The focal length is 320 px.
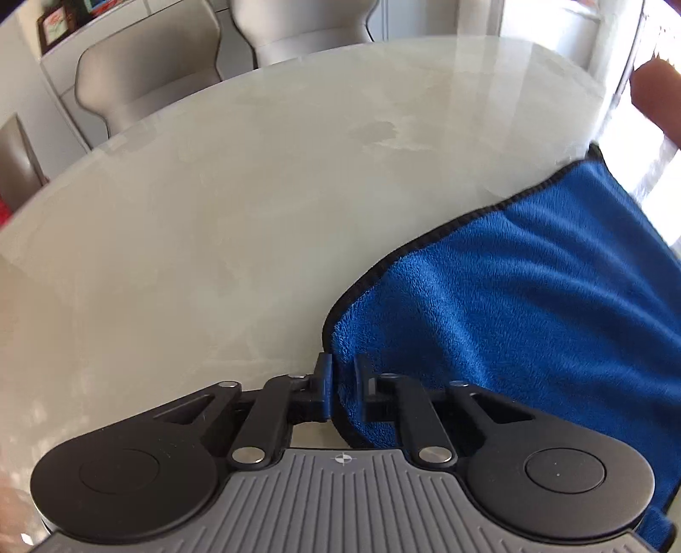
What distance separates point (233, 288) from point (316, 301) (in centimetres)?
5.3

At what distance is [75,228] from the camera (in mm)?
239

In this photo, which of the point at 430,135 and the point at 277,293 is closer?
the point at 277,293

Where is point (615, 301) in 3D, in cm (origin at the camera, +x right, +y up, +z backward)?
(18.1, -0.9, -15.5)

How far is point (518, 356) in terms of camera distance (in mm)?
154

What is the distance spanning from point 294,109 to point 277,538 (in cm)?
32.9

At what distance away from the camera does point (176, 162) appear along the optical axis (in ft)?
0.85

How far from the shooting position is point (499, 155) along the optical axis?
9.13 inches

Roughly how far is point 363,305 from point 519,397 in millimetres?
100

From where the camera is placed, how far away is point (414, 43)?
37.5 centimetres

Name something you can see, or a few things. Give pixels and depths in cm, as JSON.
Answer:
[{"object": "table", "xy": [256, 192], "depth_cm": 22.7}]

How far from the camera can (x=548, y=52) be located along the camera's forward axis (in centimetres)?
40.4

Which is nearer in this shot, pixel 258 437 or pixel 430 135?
pixel 258 437

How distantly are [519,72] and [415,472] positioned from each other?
19.83 inches

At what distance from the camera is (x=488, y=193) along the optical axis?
21.1cm

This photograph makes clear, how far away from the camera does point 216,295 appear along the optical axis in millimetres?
187

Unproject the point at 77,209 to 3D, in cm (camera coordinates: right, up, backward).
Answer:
(-28.9, 8.7, -25.4)

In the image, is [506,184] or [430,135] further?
[430,135]
